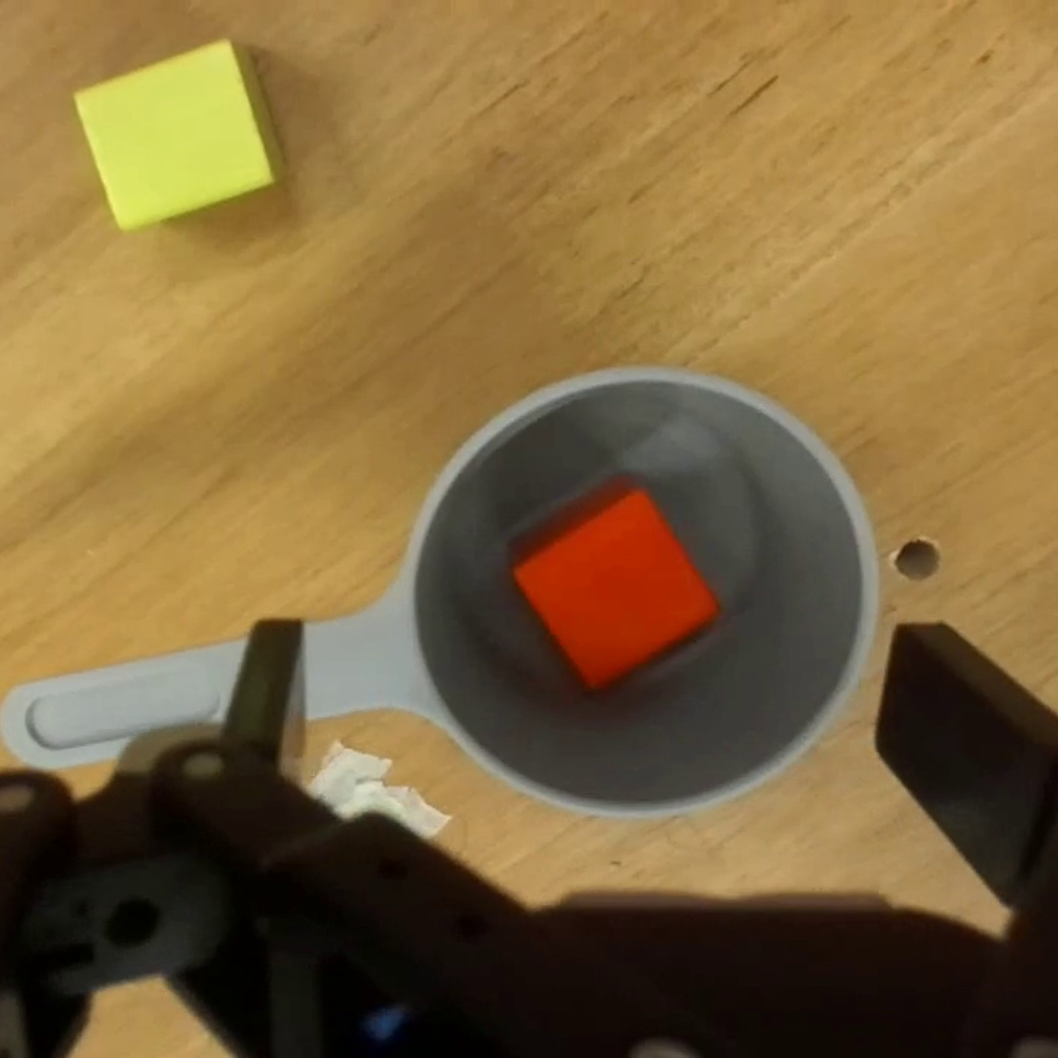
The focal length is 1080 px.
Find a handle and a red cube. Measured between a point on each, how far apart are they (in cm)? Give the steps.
Handle: at (106, 713), depth ≈ 21.3 cm
Red cube: at (614, 587), depth ≈ 22.8 cm
Offset across the image ≈ 10.6 cm
Depth offset = 22.8 - 21.3 = 1.5 cm
Straight-line distance = √(offset across the image² + depth offset²) = √(10.6² + 1.5²) = 10.7 cm
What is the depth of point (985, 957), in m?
0.086
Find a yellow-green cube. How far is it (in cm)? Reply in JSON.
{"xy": [181, 137], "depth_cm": 21.6}
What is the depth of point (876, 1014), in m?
0.083
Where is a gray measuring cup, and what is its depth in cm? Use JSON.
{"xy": [795, 587], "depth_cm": 22.2}
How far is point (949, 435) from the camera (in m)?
0.245
